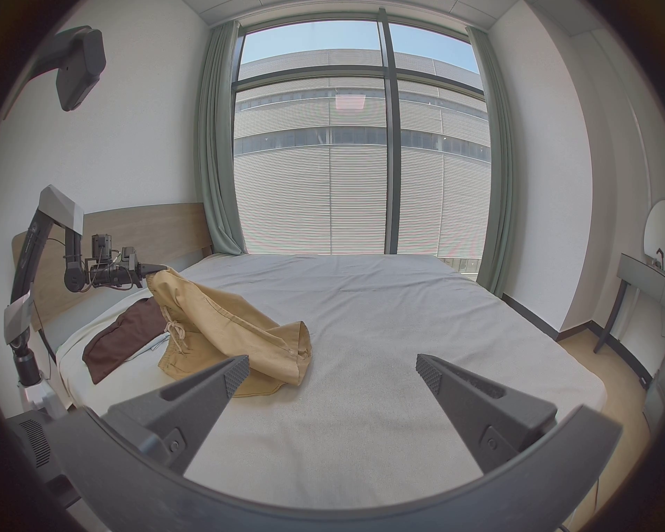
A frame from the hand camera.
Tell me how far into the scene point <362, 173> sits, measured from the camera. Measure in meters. 1.410
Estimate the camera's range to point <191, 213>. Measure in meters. 1.210
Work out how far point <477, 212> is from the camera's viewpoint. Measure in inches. 52.1
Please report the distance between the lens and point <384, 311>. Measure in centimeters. 64.1
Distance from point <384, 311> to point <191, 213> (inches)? 62.0
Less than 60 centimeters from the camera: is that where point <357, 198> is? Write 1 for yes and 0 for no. 0
